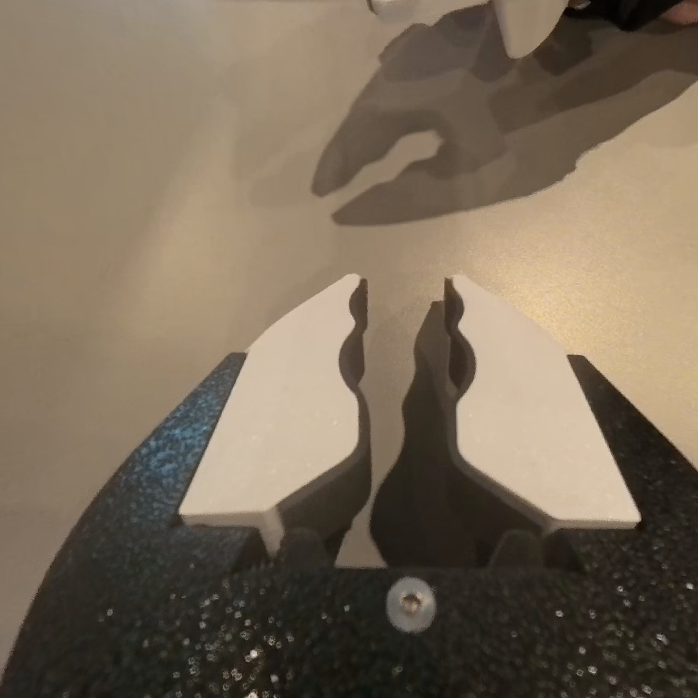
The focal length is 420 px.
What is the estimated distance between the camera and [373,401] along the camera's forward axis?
146 mm

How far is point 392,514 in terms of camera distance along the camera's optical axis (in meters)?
0.136

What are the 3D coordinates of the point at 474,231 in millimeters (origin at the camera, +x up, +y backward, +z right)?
(46, -155, 49)

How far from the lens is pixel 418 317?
0.150m

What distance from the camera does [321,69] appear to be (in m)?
0.185

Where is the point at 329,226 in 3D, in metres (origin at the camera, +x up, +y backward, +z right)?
(0.049, -0.165, -0.006)

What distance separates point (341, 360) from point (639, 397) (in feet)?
0.349

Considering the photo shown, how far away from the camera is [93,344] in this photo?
167 mm

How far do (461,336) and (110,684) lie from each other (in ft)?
0.257

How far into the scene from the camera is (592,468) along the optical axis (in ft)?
0.220

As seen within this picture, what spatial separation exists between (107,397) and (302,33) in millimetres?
178

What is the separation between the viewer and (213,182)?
178 millimetres

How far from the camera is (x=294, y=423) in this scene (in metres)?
0.081

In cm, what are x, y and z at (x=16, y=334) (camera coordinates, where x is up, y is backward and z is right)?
(0.7, -17.2, -11.8)

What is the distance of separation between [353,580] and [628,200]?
167mm

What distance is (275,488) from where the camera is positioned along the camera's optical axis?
0.233 ft

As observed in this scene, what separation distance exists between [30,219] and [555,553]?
0.707 ft
